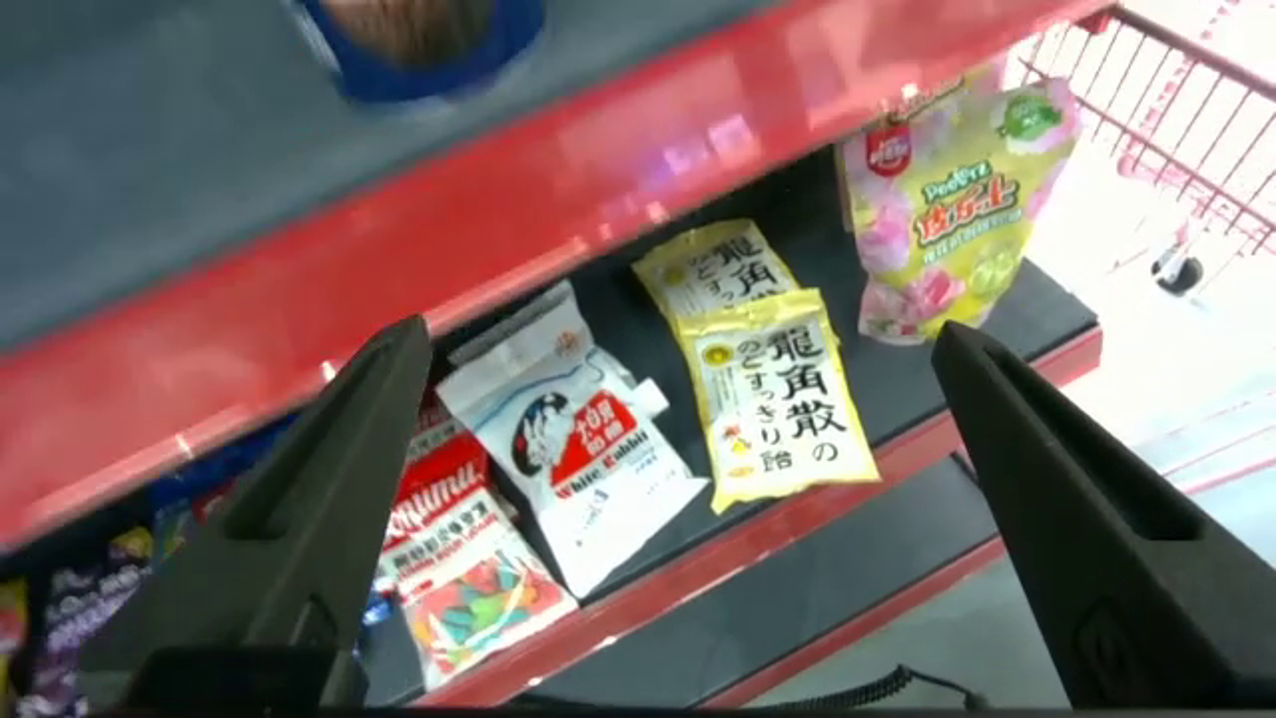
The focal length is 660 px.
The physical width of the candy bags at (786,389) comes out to 0.123 m.
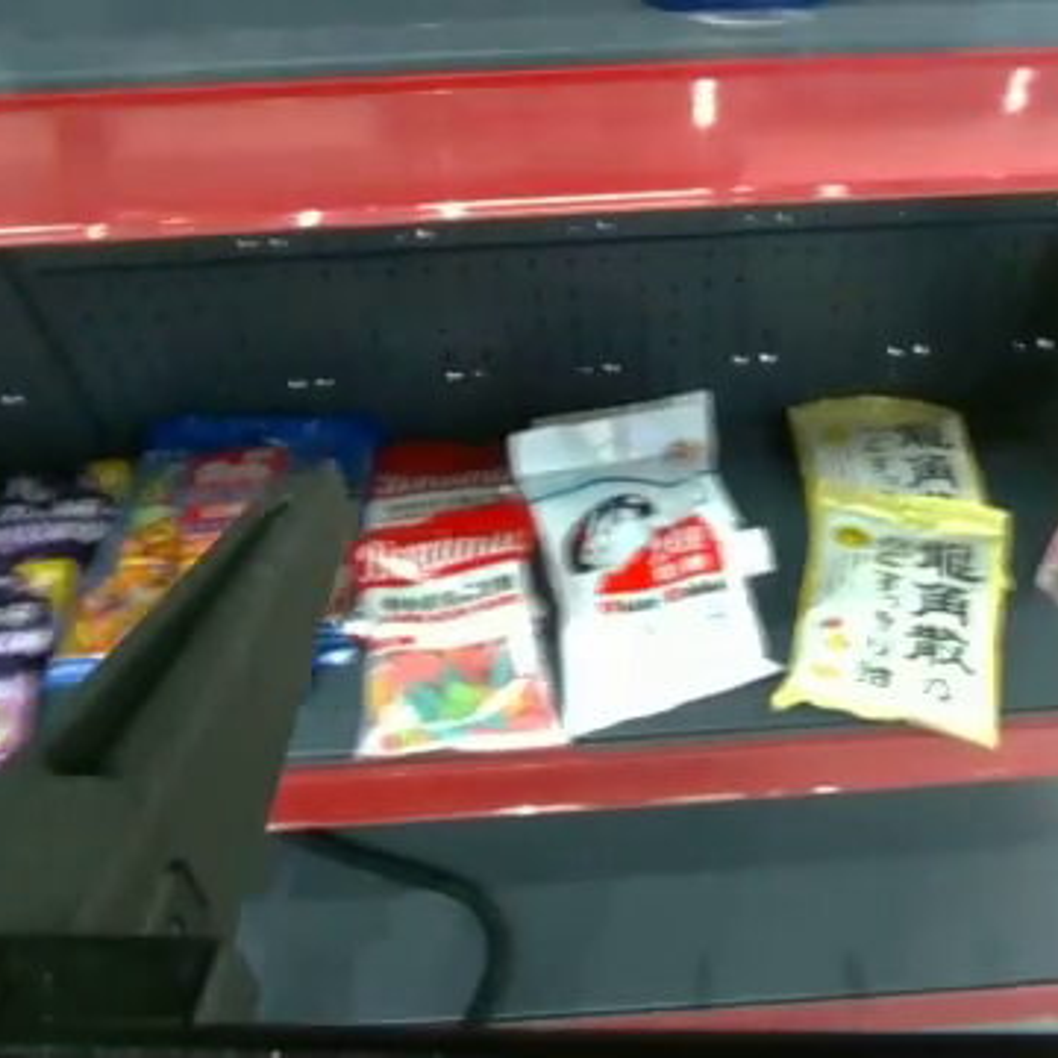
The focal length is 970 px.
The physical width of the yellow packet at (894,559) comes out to 0.128 m.
